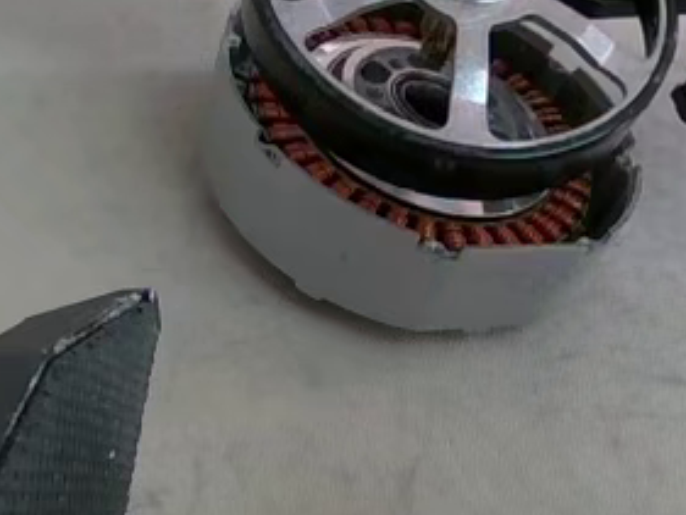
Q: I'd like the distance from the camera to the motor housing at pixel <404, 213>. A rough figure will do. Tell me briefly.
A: Approximately 0.17 meters.
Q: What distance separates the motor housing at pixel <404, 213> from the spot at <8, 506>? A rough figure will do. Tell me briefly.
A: Close to 0.11 meters.
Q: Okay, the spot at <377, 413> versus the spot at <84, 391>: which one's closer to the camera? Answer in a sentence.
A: Pretty sure it's the spot at <84, 391>.
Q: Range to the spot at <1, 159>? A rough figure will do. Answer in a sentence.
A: That's 0.18 meters.
